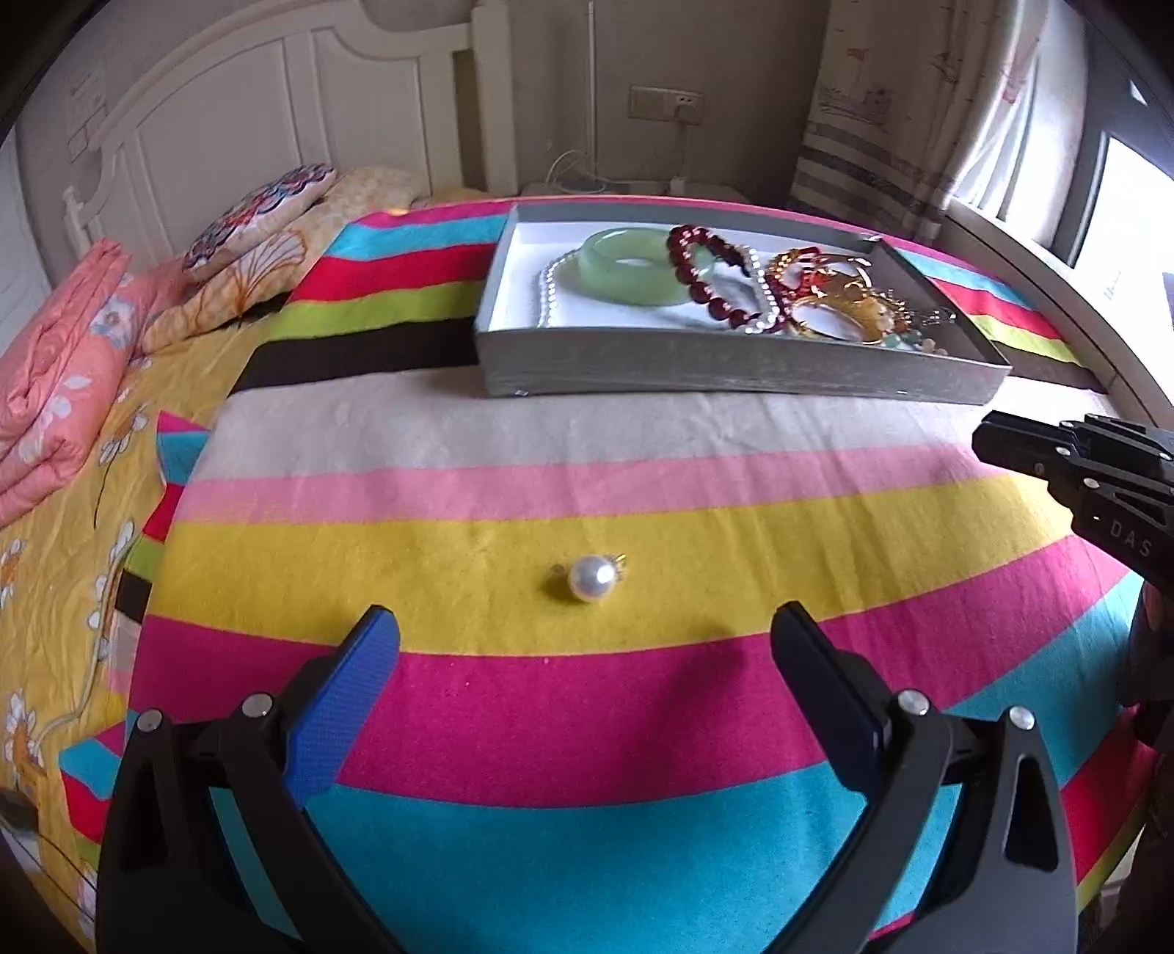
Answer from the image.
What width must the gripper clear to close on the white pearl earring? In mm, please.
16 mm
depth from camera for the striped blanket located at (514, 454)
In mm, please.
165 mm
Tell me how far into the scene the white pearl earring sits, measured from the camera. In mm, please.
124 mm
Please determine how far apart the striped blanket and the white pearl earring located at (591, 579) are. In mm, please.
62 mm
